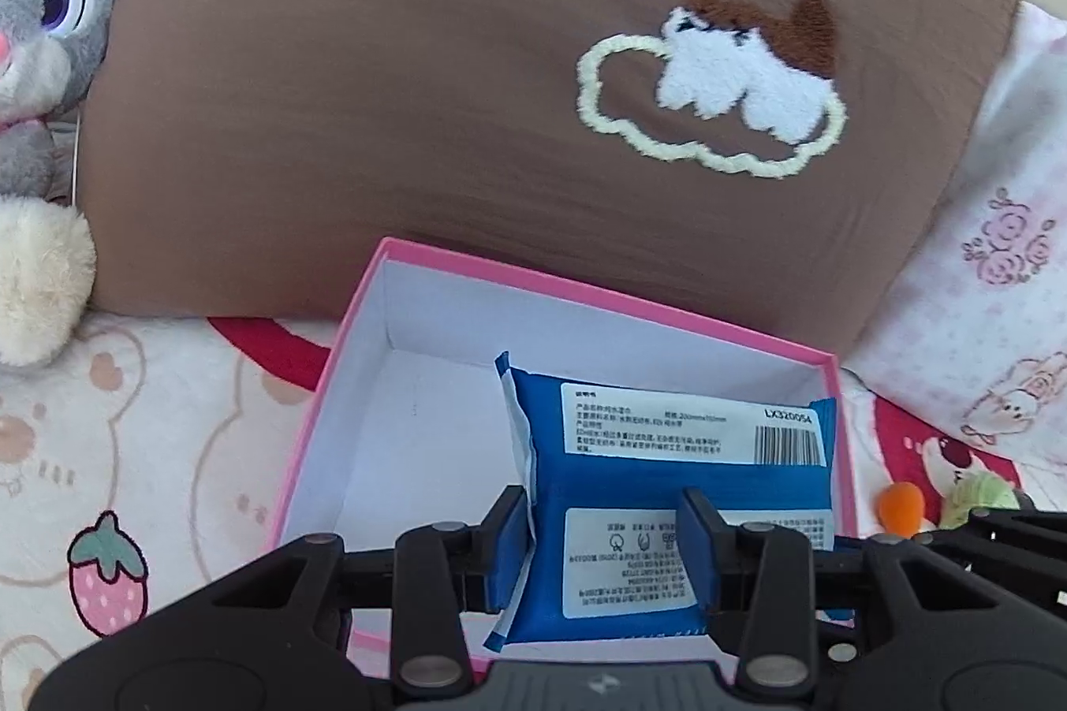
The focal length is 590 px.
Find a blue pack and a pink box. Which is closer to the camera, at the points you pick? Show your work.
Blue pack: pixel (605, 459), depth ≈ 15.4 cm
Pink box: pixel (404, 441), depth ≈ 35.9 cm
Compare the depths: 15.4 < 35.9
Closer to the camera: blue pack
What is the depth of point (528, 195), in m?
0.324
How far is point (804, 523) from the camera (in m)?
0.165
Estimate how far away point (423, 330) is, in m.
0.367
